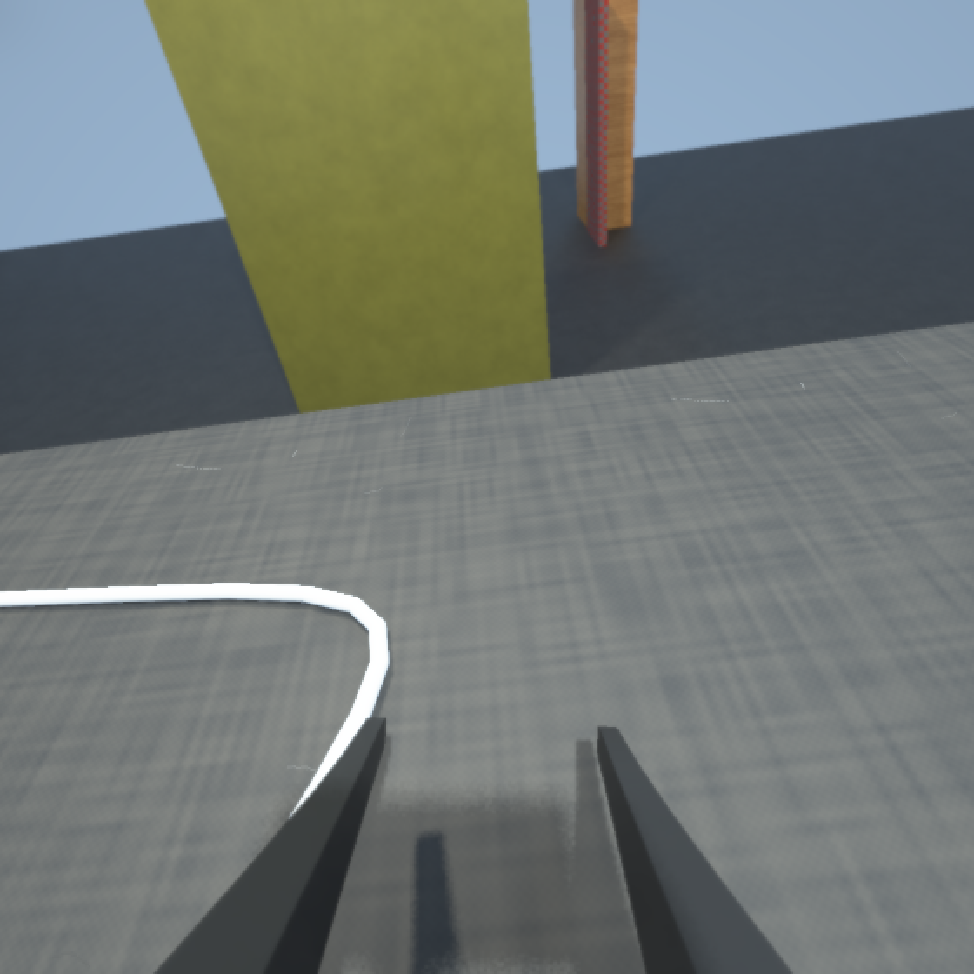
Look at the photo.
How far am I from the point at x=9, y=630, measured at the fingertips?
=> Around 0.195 meters to the point at x=9, y=630.
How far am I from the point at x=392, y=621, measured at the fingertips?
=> Around 0.069 meters to the point at x=392, y=621.
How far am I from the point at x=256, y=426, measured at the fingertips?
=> Around 0.233 meters to the point at x=256, y=426.
